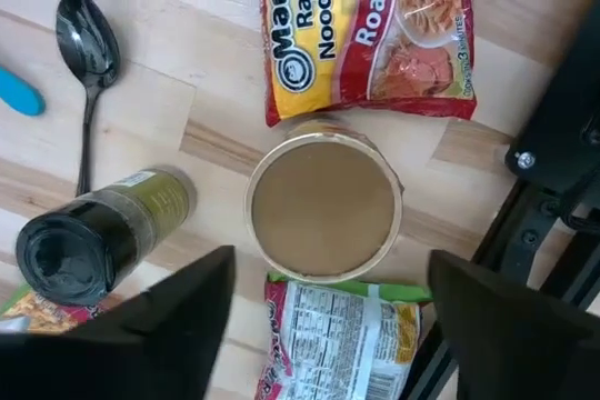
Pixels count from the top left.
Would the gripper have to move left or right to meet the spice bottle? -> left
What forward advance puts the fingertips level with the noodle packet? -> ~0.098 m
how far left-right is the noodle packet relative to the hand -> right by 0.025 m
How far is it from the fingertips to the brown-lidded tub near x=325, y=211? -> ~0.030 m
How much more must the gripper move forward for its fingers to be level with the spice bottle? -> ~0.038 m
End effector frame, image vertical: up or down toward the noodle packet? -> up
